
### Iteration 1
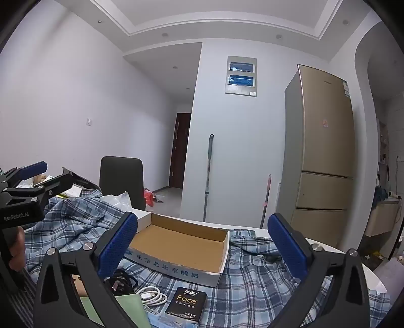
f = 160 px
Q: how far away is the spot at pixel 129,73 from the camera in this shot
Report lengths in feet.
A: 7 feet
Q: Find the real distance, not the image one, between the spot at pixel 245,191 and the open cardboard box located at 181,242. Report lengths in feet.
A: 4 feet

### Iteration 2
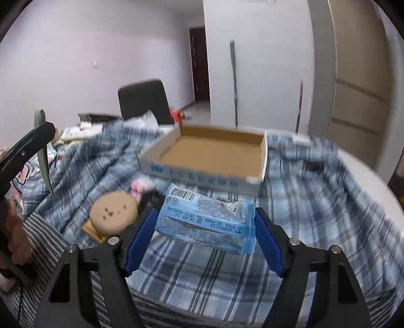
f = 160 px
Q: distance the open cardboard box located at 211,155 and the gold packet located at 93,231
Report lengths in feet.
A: 1 foot

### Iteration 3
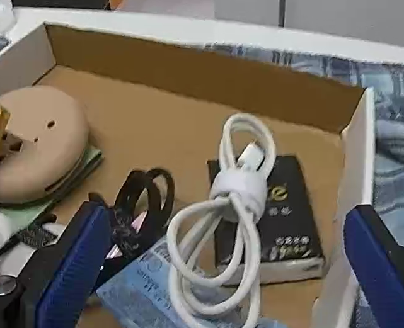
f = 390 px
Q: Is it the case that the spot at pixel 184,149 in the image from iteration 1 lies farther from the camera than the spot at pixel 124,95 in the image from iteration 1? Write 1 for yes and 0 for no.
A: 1
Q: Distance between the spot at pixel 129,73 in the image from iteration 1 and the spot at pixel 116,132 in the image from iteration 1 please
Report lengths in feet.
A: 3 feet
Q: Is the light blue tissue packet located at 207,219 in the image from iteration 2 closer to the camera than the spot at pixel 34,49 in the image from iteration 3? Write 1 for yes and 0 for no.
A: 1
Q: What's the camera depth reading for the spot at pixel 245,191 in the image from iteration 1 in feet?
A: 5 feet
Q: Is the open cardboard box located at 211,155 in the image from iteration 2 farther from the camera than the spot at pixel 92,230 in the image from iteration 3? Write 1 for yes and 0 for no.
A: 1
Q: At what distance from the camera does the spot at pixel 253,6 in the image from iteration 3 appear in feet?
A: 4 feet
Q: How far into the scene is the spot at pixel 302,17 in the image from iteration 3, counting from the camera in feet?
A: 4 feet
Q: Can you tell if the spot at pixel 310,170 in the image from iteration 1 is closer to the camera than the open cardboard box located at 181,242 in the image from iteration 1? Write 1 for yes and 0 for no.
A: 0
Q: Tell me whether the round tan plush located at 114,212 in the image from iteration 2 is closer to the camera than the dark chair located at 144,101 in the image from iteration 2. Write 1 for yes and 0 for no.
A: 1
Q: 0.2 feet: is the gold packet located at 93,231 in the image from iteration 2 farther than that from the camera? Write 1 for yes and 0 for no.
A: 1
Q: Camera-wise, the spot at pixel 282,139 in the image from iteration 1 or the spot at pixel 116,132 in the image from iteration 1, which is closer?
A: the spot at pixel 282,139 in the image from iteration 1
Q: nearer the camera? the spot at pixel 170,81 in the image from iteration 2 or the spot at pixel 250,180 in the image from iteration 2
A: the spot at pixel 250,180 in the image from iteration 2
